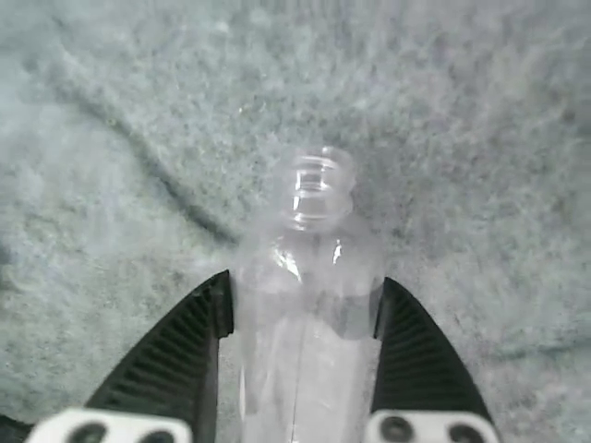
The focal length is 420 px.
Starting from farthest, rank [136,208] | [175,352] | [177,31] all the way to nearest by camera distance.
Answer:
[136,208]
[177,31]
[175,352]

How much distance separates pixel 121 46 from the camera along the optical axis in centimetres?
12.1

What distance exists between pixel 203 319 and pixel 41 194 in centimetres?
7.9

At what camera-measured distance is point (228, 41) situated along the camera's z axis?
0.390 ft

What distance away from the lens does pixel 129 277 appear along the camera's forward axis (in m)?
0.159

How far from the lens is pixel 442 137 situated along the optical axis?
130 mm

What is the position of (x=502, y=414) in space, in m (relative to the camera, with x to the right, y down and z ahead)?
(0.088, 0.085, 0.185)

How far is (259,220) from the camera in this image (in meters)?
0.136

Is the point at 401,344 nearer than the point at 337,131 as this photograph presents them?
Yes

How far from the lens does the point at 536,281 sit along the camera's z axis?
15.2 cm

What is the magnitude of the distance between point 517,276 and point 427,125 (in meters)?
0.067

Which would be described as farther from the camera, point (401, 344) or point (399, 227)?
point (399, 227)

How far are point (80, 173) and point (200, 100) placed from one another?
49 millimetres

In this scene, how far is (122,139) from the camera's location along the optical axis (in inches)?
5.16

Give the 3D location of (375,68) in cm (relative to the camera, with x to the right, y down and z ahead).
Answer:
(2.1, -4.5, 12.1)

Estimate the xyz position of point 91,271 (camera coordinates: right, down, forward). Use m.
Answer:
(-0.080, 0.019, 0.158)

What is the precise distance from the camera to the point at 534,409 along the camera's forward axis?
18.4 centimetres

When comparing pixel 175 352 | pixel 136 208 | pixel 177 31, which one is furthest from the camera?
pixel 136 208

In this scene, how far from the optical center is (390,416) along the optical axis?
0.076 metres

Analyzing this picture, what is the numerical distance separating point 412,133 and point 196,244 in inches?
3.26

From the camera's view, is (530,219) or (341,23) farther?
(530,219)

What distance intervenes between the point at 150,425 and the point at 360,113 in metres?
0.098

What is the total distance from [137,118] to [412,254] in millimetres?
102
